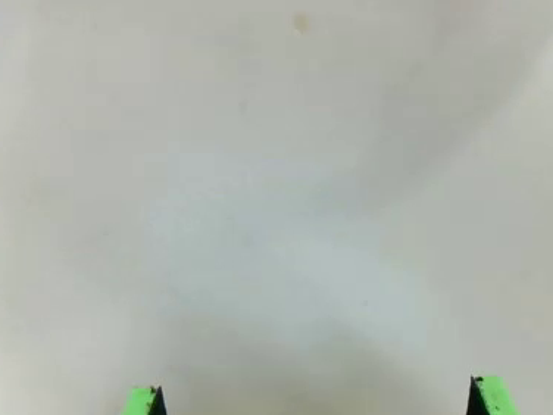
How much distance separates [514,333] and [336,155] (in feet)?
0.428

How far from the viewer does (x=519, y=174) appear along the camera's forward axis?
10.66 inches

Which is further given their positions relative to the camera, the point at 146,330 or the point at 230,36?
the point at 230,36

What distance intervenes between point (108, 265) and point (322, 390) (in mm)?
117

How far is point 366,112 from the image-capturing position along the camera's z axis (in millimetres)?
268

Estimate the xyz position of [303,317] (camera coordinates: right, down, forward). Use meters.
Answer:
(0.013, 0.051, 0.245)

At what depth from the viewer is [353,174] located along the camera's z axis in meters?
0.261

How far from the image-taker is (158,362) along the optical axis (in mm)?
235

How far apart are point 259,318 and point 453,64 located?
0.565 ft

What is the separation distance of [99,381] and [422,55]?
9.25 inches

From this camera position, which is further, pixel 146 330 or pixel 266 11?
pixel 266 11

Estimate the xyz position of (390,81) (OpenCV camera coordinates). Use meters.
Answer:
(0.059, -0.067, 0.272)

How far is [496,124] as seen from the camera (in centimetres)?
27.5

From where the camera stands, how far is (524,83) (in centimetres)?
28.2

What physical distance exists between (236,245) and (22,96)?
0.135 meters

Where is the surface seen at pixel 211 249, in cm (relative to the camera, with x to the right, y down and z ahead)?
(-3.0, 1.9, 24.7)

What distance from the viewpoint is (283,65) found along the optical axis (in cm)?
26.8

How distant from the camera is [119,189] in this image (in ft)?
0.814

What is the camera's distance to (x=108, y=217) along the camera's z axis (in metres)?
0.245

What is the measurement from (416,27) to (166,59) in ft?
0.447
